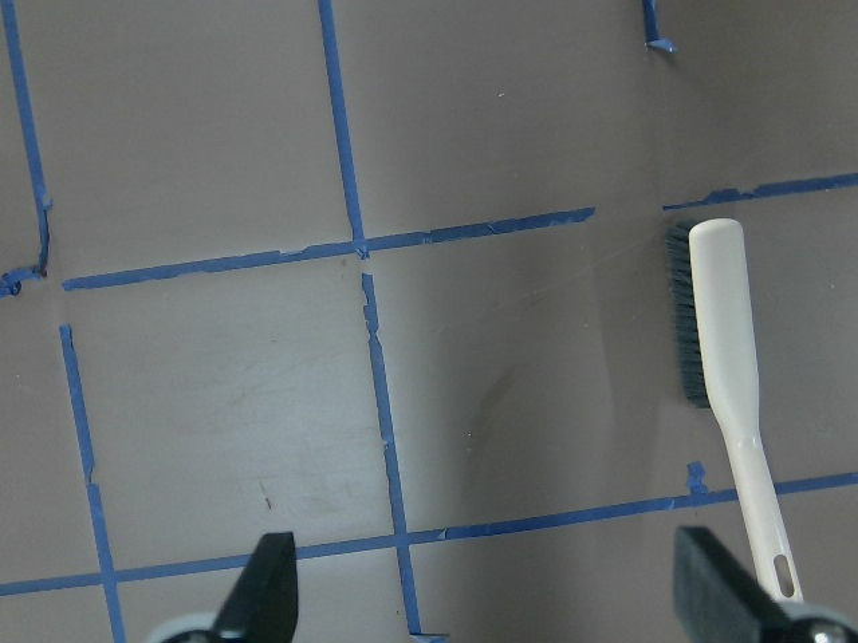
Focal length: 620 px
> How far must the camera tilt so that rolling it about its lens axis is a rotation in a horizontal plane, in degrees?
4
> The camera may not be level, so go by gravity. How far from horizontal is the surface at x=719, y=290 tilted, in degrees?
6
